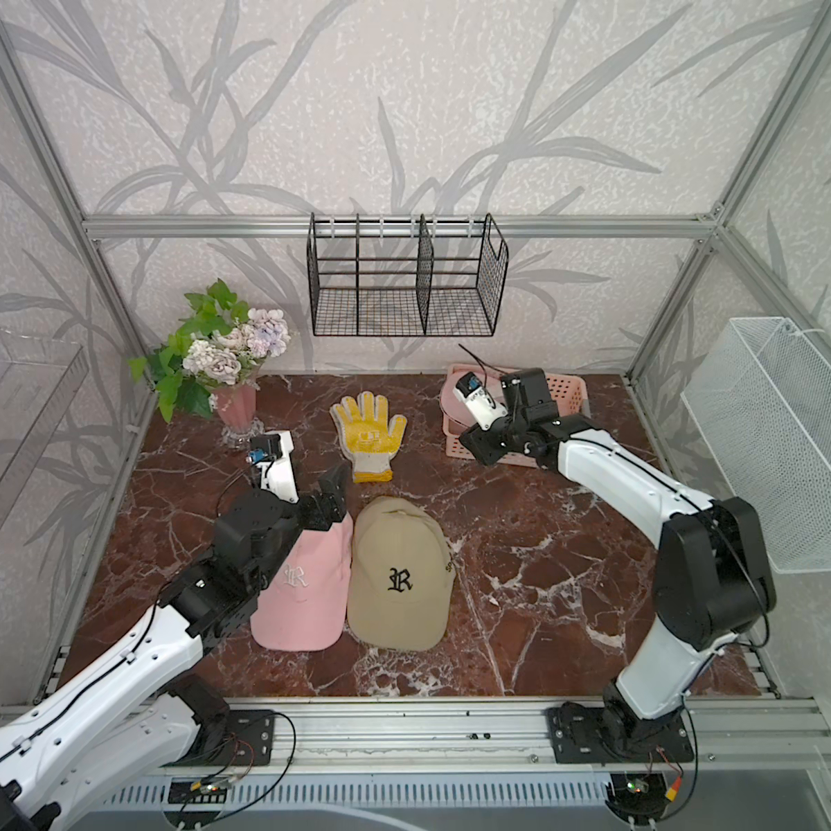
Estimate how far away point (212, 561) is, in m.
0.586
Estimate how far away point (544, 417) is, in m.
0.727
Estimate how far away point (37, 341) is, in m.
0.877
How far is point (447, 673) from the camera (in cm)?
81.0
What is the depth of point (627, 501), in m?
0.560
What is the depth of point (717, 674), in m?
0.809
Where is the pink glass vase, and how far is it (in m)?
(242, 429), 1.071 m
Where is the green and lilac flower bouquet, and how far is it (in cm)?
(216, 354), 84.3 cm
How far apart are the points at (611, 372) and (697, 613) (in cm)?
88.9
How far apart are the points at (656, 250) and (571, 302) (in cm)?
18.5
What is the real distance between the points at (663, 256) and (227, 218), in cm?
87.1
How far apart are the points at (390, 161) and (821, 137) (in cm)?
65.9
